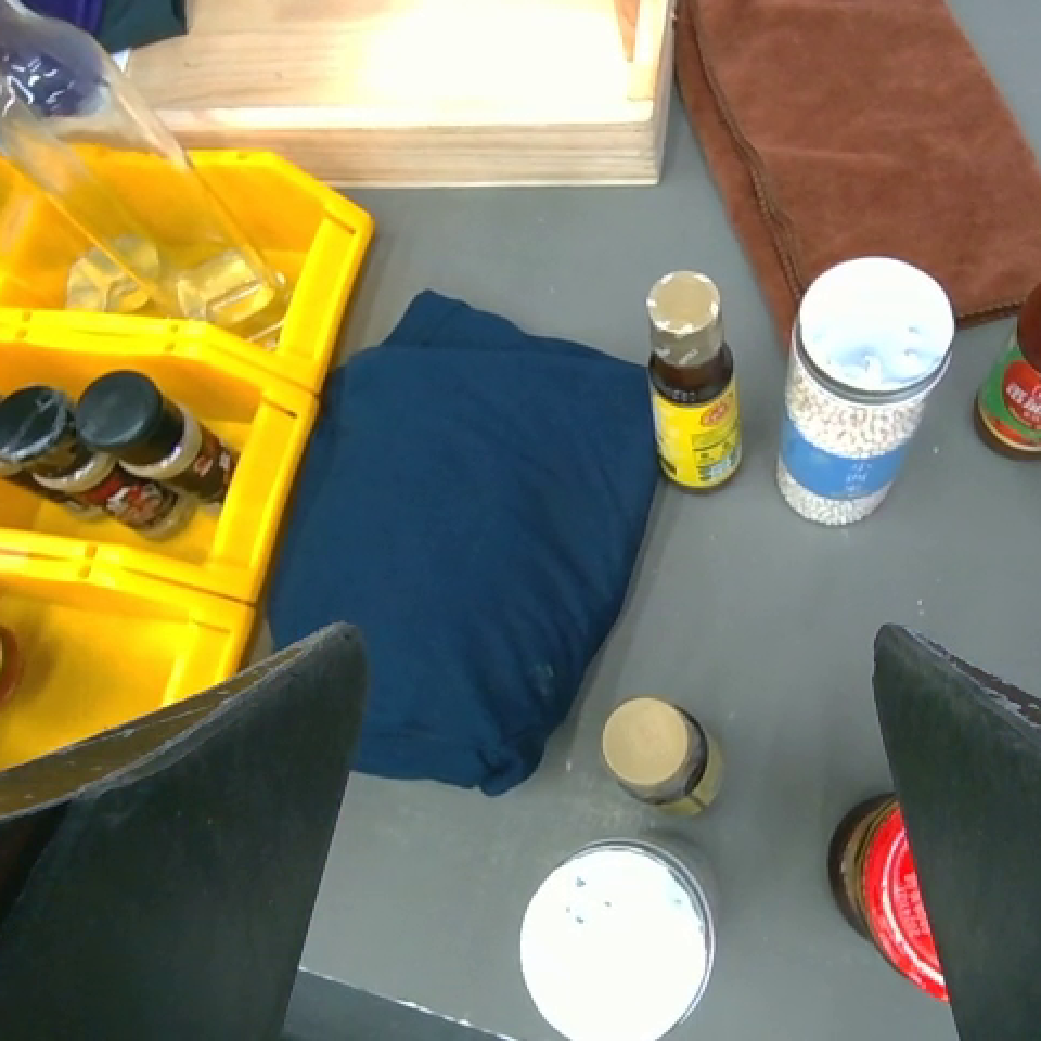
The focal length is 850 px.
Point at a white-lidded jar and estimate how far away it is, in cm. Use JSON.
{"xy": [872, 330], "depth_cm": 31.0}
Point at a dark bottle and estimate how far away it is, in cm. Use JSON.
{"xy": [126, 421], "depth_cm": 38.2}
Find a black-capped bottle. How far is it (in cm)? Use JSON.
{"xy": [29, 428], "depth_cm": 38.6}
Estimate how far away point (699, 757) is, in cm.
29.7
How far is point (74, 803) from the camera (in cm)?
7.2
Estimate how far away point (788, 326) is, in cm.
47.1
